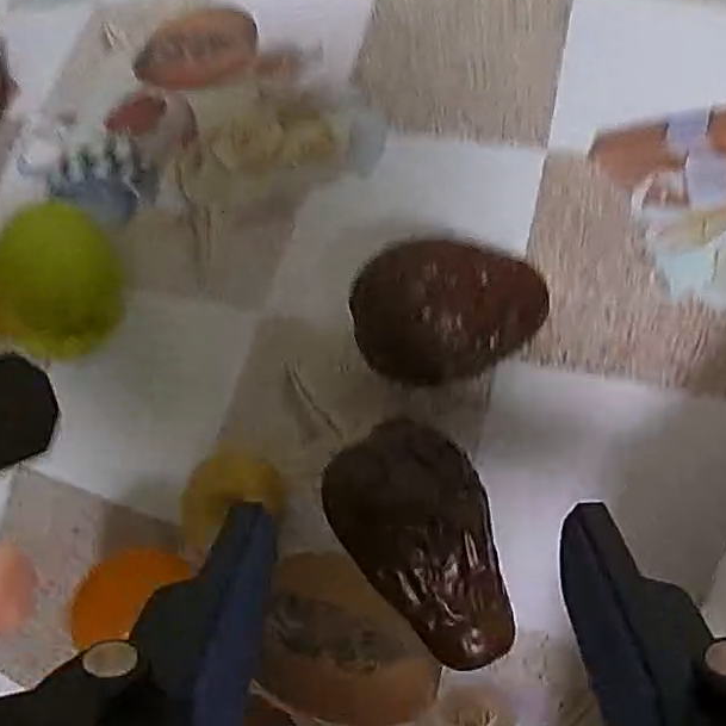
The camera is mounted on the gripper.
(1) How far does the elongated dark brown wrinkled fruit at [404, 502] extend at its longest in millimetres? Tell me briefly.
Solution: Around 54 millimeters, longest side.
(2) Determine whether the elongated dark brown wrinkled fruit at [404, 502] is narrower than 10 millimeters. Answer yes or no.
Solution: No
